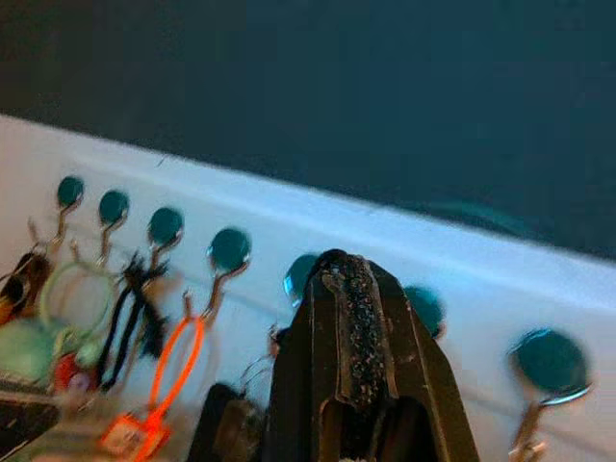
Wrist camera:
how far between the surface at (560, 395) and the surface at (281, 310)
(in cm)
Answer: 9.7cm.
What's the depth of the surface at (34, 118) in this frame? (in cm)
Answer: 27.3cm.
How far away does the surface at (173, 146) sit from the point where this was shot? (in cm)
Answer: 20.8cm.
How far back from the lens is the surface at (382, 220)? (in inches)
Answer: 5.9in.
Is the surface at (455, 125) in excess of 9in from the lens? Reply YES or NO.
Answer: NO.
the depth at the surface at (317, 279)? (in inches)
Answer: 3.6in.
